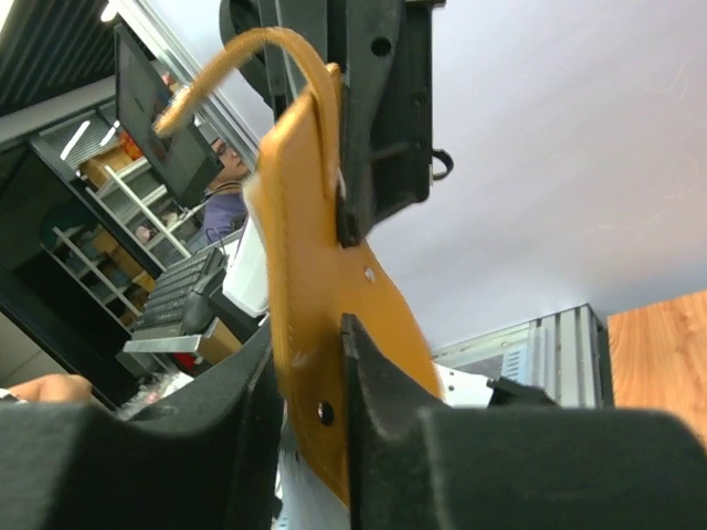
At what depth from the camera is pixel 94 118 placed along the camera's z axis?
424.6cm

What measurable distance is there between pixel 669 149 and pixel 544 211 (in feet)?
0.51

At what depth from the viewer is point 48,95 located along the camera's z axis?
3.99 m

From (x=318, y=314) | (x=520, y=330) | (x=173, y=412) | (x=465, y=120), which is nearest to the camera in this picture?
(x=173, y=412)

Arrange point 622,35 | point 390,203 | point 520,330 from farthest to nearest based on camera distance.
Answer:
1. point 520,330
2. point 622,35
3. point 390,203

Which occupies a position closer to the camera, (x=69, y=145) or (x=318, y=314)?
(x=318, y=314)

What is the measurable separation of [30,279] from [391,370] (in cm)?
475.7

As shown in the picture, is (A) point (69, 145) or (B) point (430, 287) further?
(A) point (69, 145)

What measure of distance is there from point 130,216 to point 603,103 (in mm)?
4331

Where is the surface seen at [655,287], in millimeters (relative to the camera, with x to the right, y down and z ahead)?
(412, 31, 661)

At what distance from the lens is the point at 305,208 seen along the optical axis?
0.12m

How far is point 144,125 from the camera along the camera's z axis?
0.71 metres

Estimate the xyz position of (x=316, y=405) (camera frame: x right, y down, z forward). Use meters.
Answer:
(-0.009, 0.035, 0.118)

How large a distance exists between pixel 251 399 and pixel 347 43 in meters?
0.14

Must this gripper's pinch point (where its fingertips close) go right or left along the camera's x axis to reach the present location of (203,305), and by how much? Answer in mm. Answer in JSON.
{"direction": "left", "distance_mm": 181}

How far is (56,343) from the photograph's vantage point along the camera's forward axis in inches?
148.26

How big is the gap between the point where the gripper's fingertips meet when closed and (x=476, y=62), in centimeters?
52.5

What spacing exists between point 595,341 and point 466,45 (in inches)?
16.74

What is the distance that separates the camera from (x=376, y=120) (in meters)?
0.20

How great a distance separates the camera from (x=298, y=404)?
11.1 cm

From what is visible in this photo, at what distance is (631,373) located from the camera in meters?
0.57

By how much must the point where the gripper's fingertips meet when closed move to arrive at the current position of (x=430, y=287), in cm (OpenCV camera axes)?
(13.8, 1.9, 64.1)

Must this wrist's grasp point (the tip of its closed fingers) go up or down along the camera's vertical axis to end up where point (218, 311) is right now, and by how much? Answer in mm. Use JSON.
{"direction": "down", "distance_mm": 31}

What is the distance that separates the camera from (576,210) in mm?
639

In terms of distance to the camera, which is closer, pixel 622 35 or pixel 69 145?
pixel 622 35

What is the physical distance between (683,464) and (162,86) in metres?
0.63

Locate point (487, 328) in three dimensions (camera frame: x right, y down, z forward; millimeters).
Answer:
(223, 106, 802)
